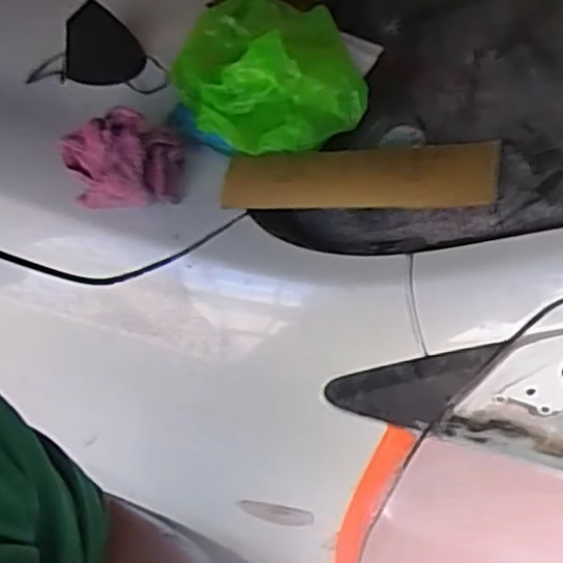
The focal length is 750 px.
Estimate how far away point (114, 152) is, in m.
0.778
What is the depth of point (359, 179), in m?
0.756
